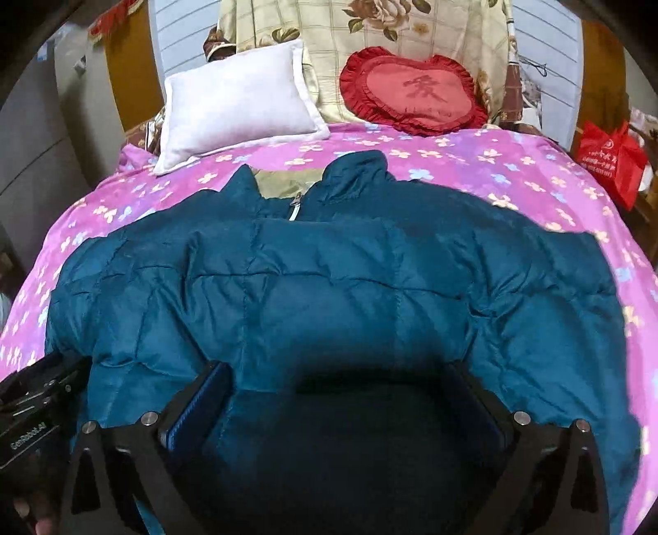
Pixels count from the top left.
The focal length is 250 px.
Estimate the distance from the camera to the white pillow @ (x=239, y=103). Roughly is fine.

44 centimetres.

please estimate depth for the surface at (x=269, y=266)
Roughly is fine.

14 centimetres.

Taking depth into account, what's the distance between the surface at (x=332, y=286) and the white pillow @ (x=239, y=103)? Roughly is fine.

58 centimetres.

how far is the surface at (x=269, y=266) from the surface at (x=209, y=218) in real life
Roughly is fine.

13 centimetres.

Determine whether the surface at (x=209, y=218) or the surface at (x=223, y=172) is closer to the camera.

The surface at (x=209, y=218).

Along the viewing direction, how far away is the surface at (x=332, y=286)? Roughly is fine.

13 centimetres.

